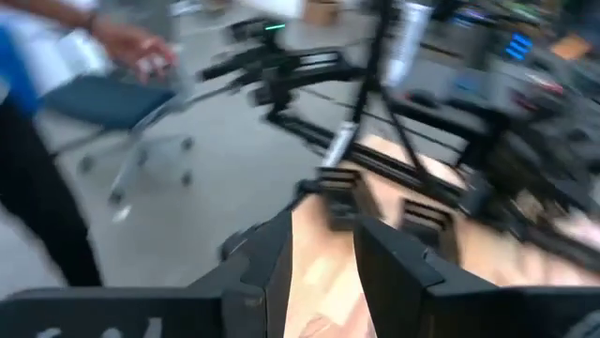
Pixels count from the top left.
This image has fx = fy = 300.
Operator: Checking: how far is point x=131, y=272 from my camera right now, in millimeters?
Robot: 1426 millimeters
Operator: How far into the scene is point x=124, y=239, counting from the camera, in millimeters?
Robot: 1561 millimeters
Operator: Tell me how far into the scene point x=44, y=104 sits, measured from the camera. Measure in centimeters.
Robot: 147.5 centimeters
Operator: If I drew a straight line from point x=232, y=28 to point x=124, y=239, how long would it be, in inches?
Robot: 50.9 inches
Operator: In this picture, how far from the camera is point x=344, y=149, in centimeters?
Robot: 77.2 centimeters
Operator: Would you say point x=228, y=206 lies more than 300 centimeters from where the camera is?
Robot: no
